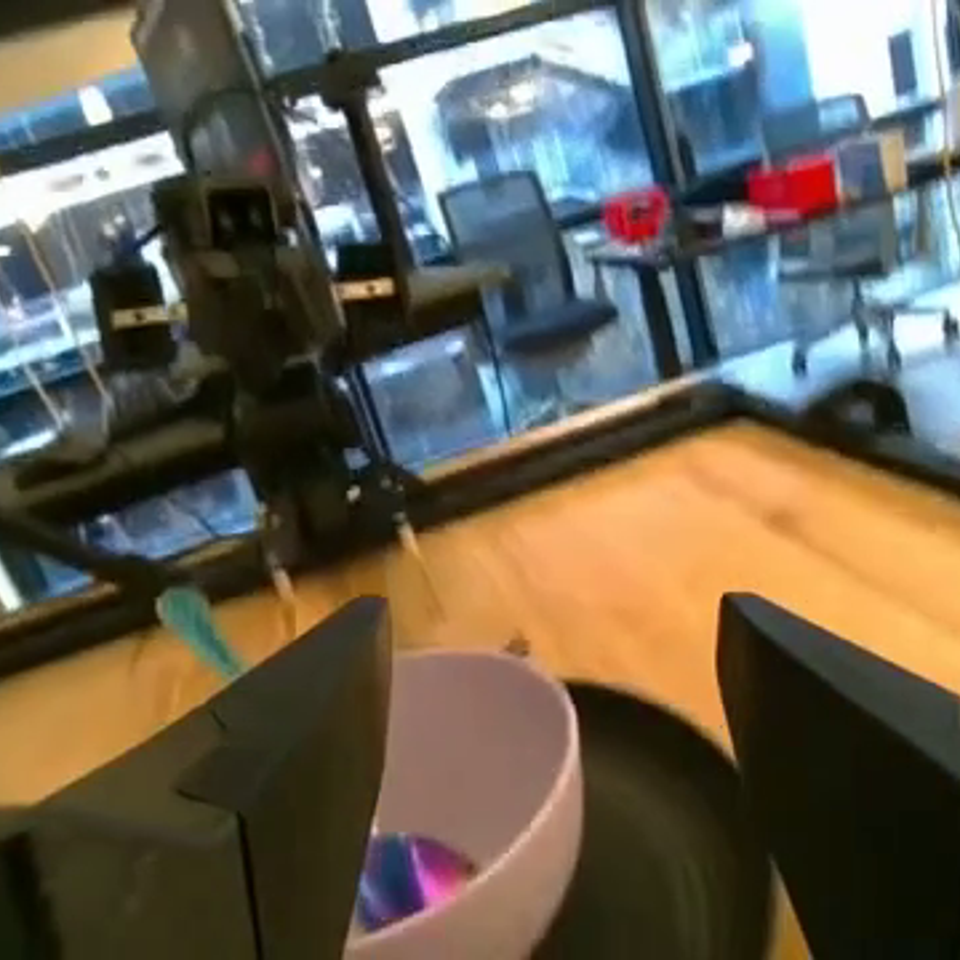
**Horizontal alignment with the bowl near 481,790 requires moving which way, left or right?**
Left.

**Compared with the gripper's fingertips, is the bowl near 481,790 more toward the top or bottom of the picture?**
The bowl near 481,790 is closer to the bottom edge than the gripper's fingertips.

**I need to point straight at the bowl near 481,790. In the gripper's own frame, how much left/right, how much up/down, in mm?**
You'd move 12 mm to the left and 175 mm down.

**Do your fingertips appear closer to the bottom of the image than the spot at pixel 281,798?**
No.

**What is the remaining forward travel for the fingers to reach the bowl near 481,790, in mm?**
Estimated 179 mm.

